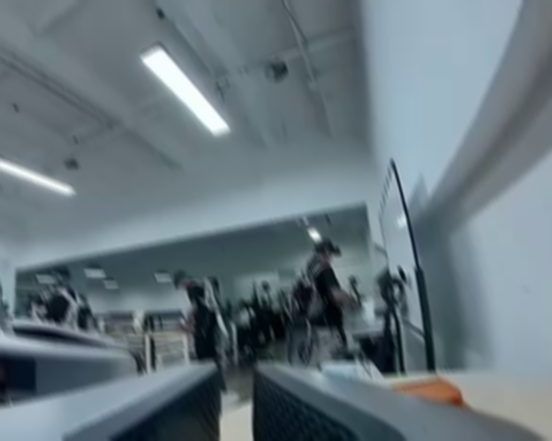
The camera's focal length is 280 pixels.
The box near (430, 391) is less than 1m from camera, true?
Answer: yes
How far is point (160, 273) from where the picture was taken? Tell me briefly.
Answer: Close to 5.17m.
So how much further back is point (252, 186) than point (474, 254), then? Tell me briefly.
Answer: 2.67m behind.
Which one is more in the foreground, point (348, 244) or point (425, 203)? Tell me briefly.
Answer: The nearer one is point (425, 203).
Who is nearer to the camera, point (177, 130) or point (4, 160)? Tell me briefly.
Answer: Closer: point (4, 160)
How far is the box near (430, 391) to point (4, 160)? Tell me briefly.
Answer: Estimated: 4.08m.
